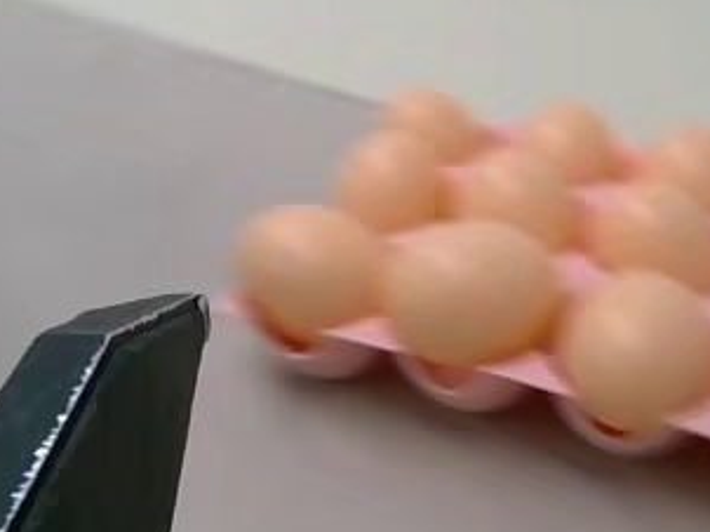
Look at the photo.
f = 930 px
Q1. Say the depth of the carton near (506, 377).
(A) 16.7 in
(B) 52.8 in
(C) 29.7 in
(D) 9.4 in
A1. (D) 9.4 in

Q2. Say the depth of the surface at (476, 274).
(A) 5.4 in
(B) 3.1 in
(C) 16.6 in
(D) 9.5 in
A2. (D) 9.5 in

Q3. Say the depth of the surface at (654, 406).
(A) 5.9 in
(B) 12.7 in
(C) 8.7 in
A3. (C) 8.7 in

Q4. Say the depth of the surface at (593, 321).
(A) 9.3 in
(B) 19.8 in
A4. (A) 9.3 in

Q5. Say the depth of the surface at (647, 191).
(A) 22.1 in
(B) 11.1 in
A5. (B) 11.1 in

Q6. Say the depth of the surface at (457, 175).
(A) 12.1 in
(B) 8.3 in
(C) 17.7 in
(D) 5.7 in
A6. (A) 12.1 in

